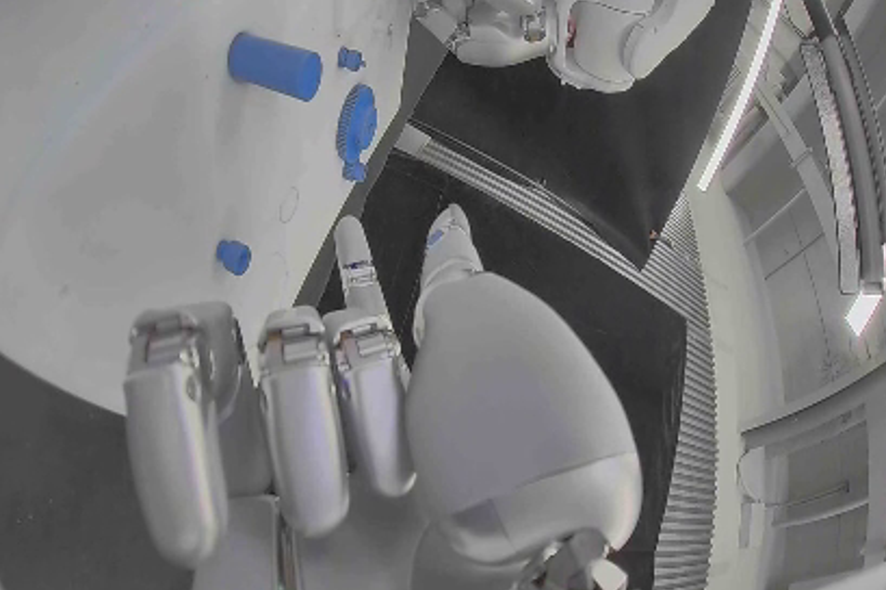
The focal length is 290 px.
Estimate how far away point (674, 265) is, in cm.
129.7
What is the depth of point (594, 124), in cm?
90.9
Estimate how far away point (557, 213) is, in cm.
114.2
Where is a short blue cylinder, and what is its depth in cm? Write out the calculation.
Location: (256, 59)
Opposite edges: (267, 87), (281, 43)
Size in pixels = √((281 - 267)² + (87 - 43)²) = 46 px
Actual size ≈ 1.5 cm
Depth = focal length · actual size / size in pixels = 290 · 1.5 / 46 = 9.5 cm
